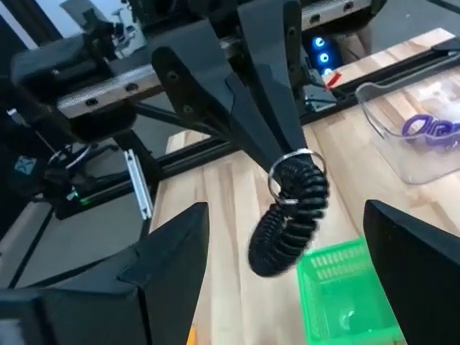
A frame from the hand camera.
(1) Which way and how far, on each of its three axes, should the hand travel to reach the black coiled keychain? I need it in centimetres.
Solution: 0.1 centimetres left, 0.8 centimetres down and 0.9 centimetres forward to reach the black coiled keychain.
